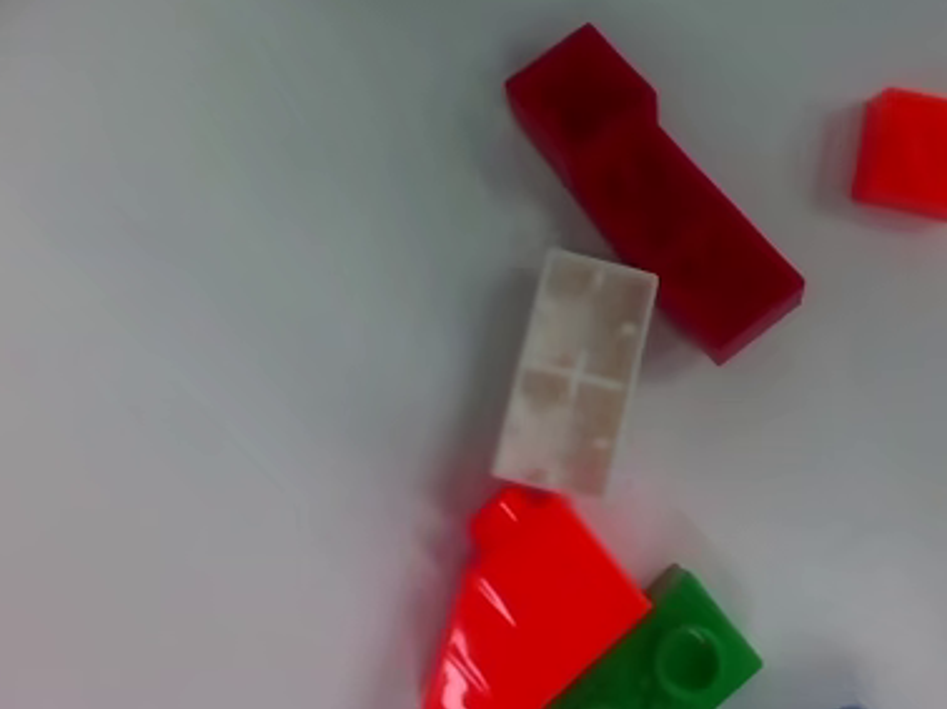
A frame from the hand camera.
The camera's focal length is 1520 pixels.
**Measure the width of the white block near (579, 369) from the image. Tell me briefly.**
I'd estimate 16 millimetres.

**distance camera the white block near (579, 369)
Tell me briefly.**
Approximately 206 millimetres.

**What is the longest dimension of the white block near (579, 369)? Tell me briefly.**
It's about 31 millimetres long.

